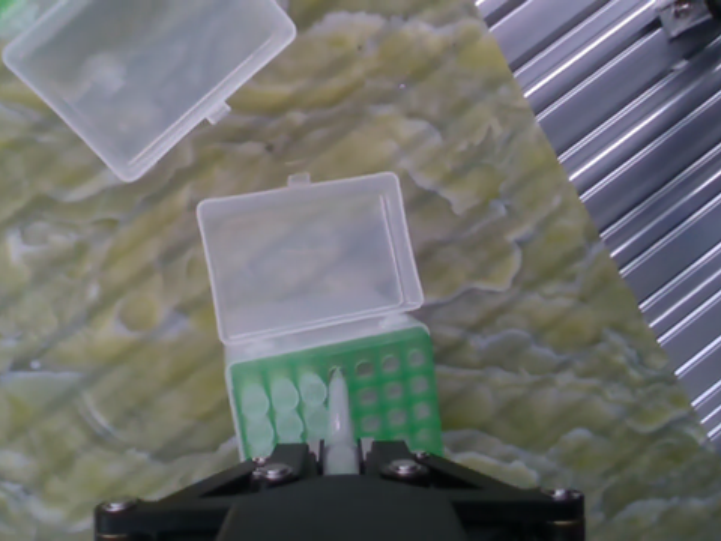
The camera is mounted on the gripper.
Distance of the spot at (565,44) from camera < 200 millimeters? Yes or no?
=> no
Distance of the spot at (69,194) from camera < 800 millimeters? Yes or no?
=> yes
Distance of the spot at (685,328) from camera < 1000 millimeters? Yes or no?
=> yes
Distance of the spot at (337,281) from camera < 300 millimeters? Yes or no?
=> no
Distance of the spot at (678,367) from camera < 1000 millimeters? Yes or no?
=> yes
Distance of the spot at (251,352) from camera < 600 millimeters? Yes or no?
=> yes
